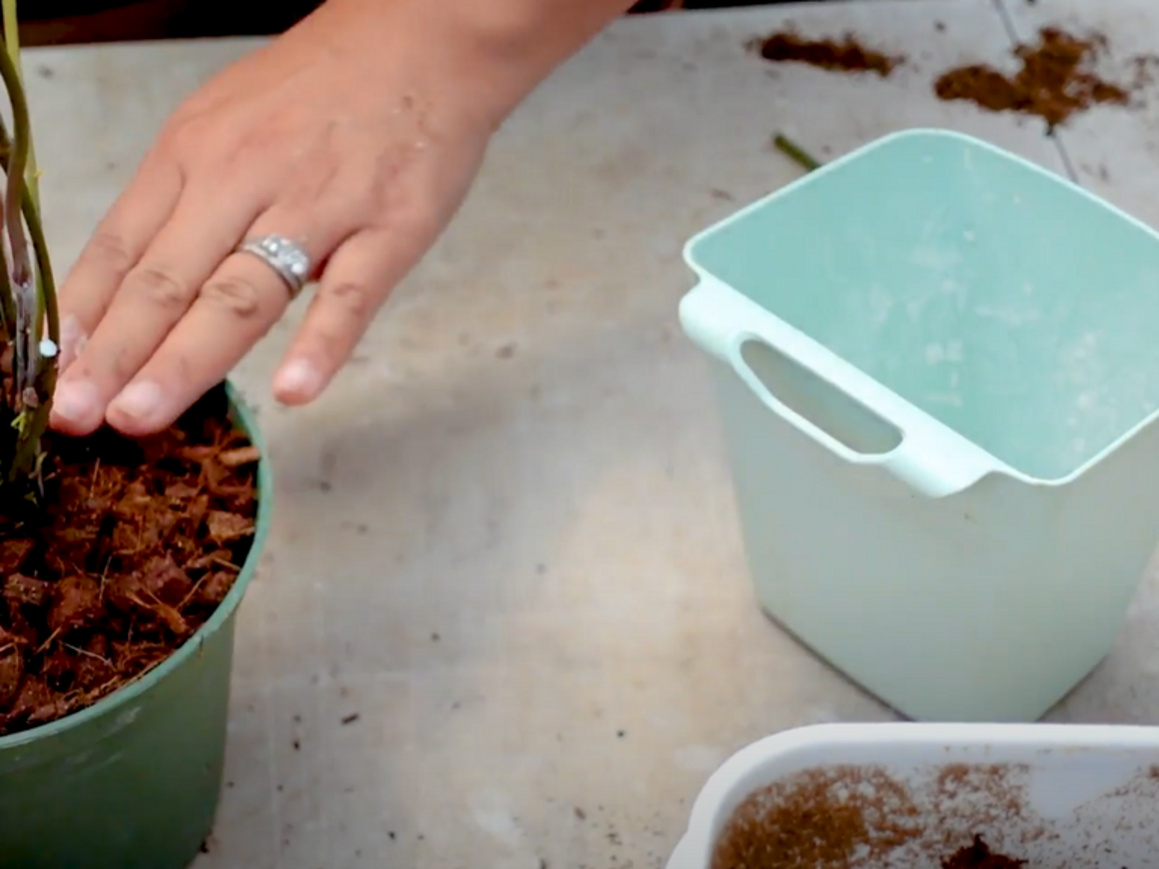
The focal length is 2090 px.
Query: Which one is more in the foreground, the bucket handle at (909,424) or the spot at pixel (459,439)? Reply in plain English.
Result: For the bucket handle at (909,424) versus the spot at pixel (459,439), closer to the camera is the bucket handle at (909,424).
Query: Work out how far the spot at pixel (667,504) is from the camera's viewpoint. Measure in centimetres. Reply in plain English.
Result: The spot at pixel (667,504) lies at roughly 72.2 centimetres from the camera.
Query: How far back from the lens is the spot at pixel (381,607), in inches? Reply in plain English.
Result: The spot at pixel (381,607) is at a depth of 27.3 inches.
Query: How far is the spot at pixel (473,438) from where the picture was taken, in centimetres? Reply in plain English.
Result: The camera is separated from the spot at pixel (473,438) by 74.3 centimetres.
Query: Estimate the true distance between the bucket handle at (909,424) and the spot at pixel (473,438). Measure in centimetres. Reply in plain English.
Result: The segment joining the bucket handle at (909,424) and the spot at pixel (473,438) has a length of 19.1 centimetres.
